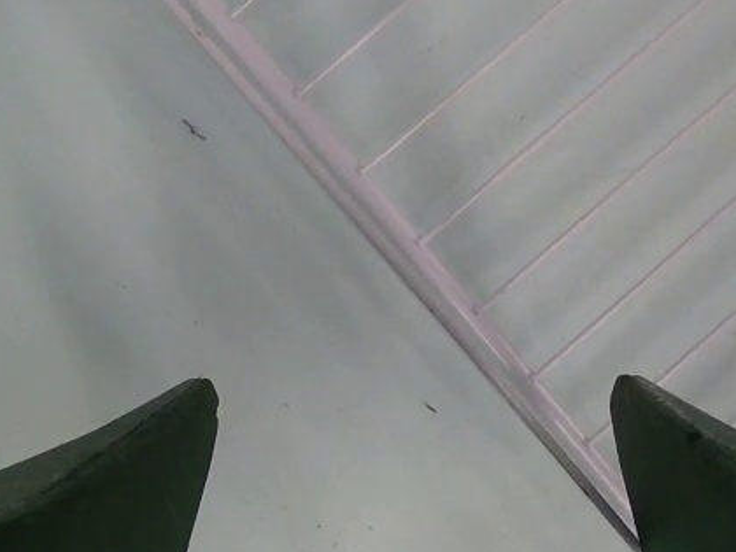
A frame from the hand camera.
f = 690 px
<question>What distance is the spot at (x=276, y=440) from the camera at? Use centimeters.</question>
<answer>23.3 centimeters.</answer>
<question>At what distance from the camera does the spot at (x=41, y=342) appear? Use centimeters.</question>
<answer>22.8 centimeters.</answer>
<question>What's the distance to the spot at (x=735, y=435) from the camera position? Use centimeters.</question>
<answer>10.1 centimeters.</answer>
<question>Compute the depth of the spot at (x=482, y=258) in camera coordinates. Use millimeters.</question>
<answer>237 millimeters.</answer>
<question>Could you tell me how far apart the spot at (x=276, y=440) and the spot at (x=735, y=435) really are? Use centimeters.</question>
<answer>16.2 centimeters.</answer>
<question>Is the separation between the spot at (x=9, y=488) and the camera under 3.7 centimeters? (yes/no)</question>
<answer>No.</answer>
